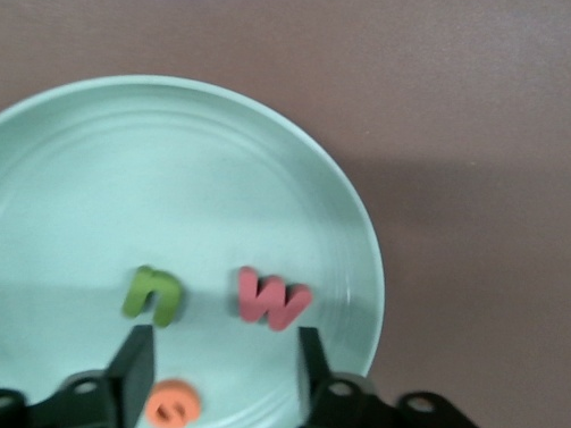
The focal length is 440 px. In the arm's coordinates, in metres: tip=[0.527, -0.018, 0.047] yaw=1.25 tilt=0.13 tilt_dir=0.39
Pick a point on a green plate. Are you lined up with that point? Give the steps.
Green plate: at (103, 177)
Going straight down, the gripper lands at: (225, 298)
Offset right in the image ≈ -0.050 m
Offset up in the image ≈ 0.059 m
Image right, in the arm's axes = (cos(yaw), sin(yaw)) = (cos(1.25), sin(1.25)) = (0.315, 0.949)
Image up, in the arm's axes = (-sin(yaw), cos(yaw)) = (-0.949, 0.315)
Move = offset right × image right + offset up × image up = -0.050 × (0.315, 0.949) + 0.059 × (-0.949, 0.315) = (-0.072, -0.029) m
New position = tip + move = (0.527, -0.018) + (-0.072, -0.029) = (0.455, -0.047) m
Distance to move = √((-0.072)² + (-0.029)²) = 0.078 m
Lined up (within 0.02 m)? 0.078 ≥ 0.02, so no
